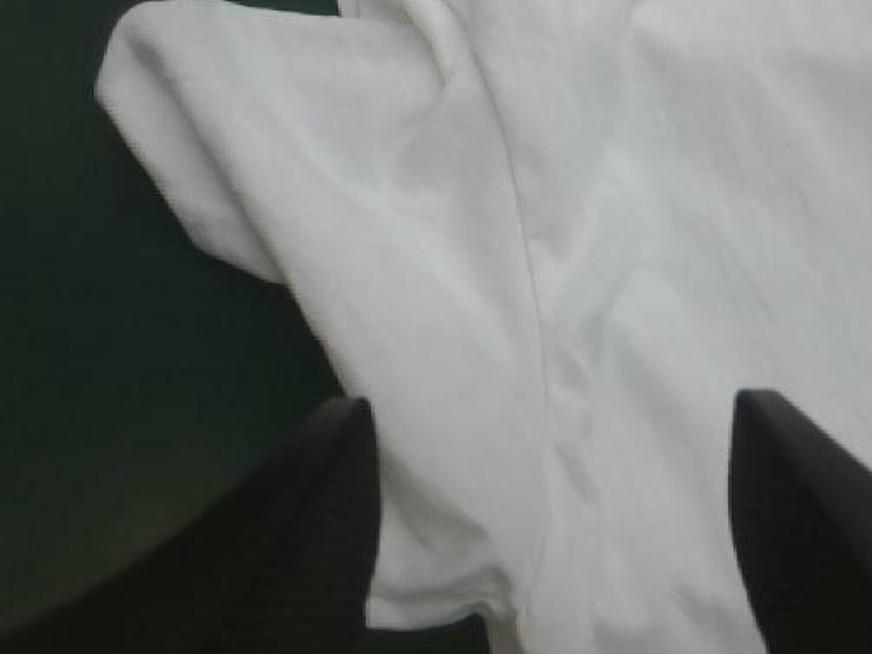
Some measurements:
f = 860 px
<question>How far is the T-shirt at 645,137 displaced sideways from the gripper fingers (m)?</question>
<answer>right 0.028 metres</answer>
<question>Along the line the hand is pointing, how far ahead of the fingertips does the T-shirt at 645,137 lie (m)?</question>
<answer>0.136 metres</answer>
